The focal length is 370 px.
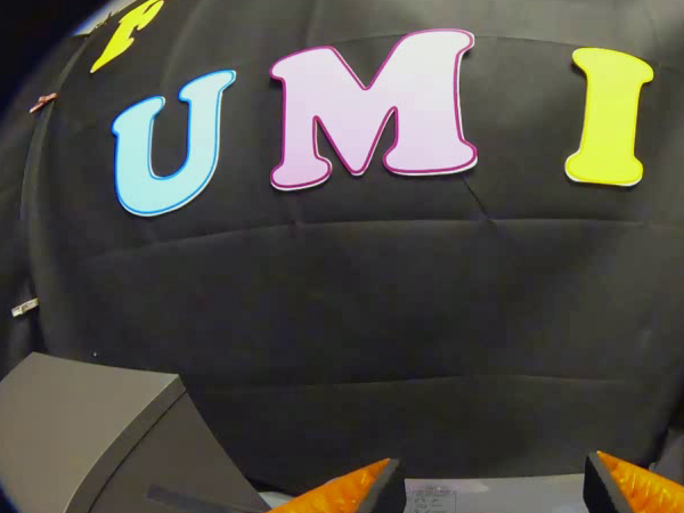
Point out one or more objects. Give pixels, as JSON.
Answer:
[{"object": "grey box", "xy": [76, 439]}]

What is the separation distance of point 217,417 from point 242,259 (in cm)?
45.2

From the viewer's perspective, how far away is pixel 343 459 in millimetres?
753

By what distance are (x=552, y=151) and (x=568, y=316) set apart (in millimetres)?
344

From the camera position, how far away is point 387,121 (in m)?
0.598

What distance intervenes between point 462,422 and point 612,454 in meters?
0.403

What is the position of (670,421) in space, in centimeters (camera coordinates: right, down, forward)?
(73.1, 43.2, 52.7)

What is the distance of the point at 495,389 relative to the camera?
627 millimetres

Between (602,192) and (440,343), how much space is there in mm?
427

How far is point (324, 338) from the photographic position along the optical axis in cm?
69.5

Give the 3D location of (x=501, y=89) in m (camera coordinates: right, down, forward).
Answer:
(0.226, -0.333, 0.532)

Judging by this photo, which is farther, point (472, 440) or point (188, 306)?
point (188, 306)

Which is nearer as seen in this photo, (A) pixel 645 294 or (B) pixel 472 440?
(A) pixel 645 294

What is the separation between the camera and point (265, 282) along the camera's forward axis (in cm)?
70.5

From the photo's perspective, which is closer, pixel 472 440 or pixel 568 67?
pixel 568 67

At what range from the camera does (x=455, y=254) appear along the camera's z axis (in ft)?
1.992

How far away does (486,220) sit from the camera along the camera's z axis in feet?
1.912

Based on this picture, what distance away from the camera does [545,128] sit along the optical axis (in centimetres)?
52.4
